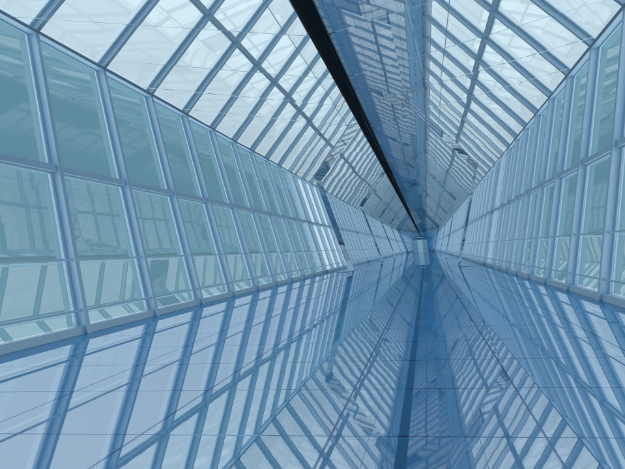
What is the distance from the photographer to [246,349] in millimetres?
5907

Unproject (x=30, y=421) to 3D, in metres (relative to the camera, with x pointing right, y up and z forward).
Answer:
(-1.67, -1.05, 3.71)

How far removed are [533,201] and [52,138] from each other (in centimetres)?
2202

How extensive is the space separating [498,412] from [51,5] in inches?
275

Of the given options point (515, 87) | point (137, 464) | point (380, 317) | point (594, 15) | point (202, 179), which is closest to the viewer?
point (137, 464)

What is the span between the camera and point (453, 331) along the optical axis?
6383 millimetres

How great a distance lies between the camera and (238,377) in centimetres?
465

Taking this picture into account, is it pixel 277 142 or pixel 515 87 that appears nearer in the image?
pixel 515 87

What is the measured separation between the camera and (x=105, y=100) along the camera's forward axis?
10.3 meters

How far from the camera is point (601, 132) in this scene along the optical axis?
2522 cm

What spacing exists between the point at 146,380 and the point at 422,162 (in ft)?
55.7

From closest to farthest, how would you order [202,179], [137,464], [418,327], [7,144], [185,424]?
[137,464] < [185,424] < [418,327] < [202,179] < [7,144]

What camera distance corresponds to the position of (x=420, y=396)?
3801 millimetres

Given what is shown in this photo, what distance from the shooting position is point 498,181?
24.2m

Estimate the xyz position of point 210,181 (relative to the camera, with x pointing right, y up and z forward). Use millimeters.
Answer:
(-6097, 3086, 33593)

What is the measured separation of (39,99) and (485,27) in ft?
22.8

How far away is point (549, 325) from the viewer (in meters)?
6.44

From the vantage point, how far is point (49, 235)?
133 ft

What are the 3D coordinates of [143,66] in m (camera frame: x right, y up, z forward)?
(-3.09, 2.97, 9.65)

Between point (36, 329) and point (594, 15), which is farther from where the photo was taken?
point (36, 329)

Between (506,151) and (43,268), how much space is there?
32426 millimetres

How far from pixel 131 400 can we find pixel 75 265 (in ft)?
14.5

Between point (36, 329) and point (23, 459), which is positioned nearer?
point (23, 459)
